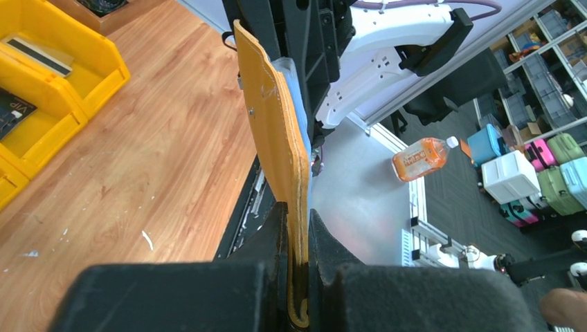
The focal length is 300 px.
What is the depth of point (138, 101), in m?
0.56
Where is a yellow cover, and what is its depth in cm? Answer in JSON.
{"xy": [273, 132], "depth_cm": 12.6}
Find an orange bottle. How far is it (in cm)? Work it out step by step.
Position in the image: (423, 158)
Edges: (395, 171), (458, 140)
Span in pixels = sqrt((458 - 395)**2 + (171 - 140)**2) = 70 px
Actual span ~ 20.4 cm
Distance from the camera = focal length * actual span / span in pixels = 300 * 20.4 / 70 = 87.4 cm
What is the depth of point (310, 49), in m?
0.20
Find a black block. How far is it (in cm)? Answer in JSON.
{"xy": [14, 110], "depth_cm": 42.5}
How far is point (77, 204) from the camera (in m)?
0.43
